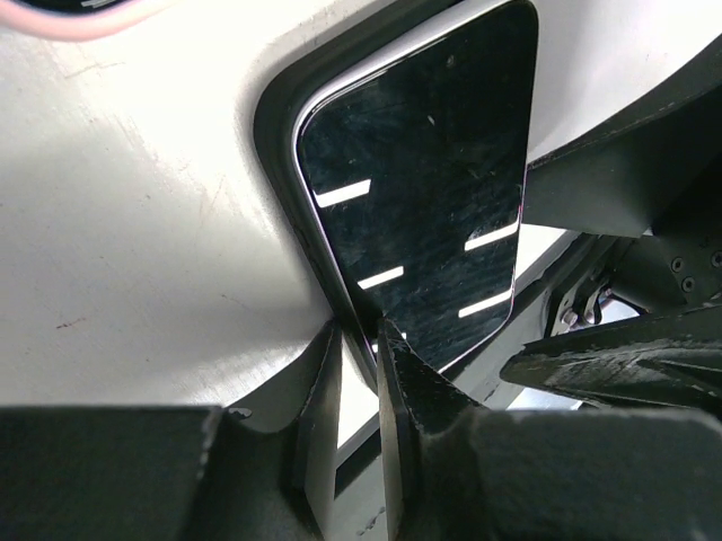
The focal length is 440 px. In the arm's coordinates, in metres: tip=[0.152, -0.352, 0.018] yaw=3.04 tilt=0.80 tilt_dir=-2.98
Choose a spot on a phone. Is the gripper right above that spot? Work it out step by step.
Phone: pixel (402, 185)
Going straight down, the gripper lands at: (358, 328)
Gap right in the picture ≈ 0.010 m
Gap up in the picture ≈ 0.052 m
Picture right, in the arm's axes = (cos(yaw), sin(yaw)) = (cos(3.04), sin(3.04)) = (-0.995, 0.101)
Picture up, in the arm's axes = (-sin(yaw), cos(yaw)) = (-0.101, -0.995)
Move = gap right · picture right + gap up · picture up = 0.010 · (-0.995, 0.101) + 0.052 · (-0.101, -0.995) = (-0.015, -0.051) m
New position = tip + move = (0.152, -0.352) + (-0.015, -0.051) = (0.137, -0.403) m
Distance to move = √((-0.015)² + (-0.051)²) = 0.053 m
Lined up (within 0.02 m)? 0.053 ≥ 0.02, so no
